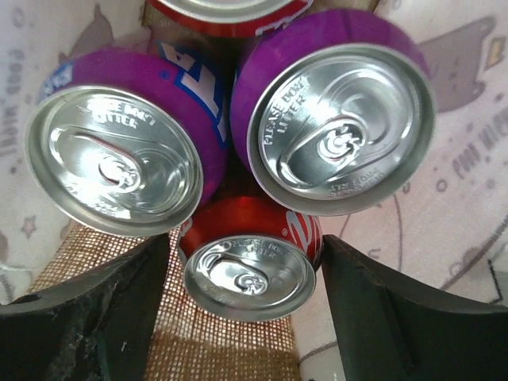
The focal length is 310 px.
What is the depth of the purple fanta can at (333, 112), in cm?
8.7
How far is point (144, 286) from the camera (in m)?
0.11
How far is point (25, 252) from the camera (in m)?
0.11
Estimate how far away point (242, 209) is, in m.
0.12
